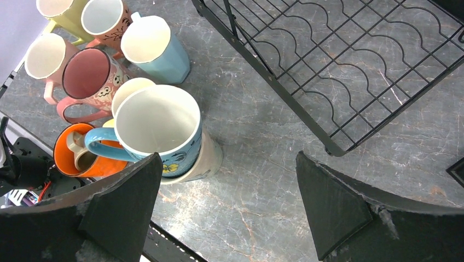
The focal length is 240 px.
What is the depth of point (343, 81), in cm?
38.1
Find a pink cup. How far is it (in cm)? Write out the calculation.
Pixel: (96, 75)
Edge pixels: (62, 74), (111, 101)
Size in the image = sqrt((111 - 62)^2 + (101 - 74)^2) = 56 px
Real size: about 8.6 cm
Depth = focal length * real size / size in the image = 240 * 8.6 / 56 = 36.9 cm
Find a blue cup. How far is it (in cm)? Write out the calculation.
Pixel: (152, 48)
Edge pixels: (140, 68), (170, 32)
Size in the image = sqrt((170 - 140)^2 + (68 - 32)^2) = 47 px
Real size: about 7.2 cm
Depth = focal length * real size / size in the image = 240 * 7.2 / 47 = 36.8 cm
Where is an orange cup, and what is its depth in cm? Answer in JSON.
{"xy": [106, 166], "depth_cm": 39.4}
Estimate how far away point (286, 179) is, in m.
0.38
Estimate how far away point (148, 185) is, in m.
0.12
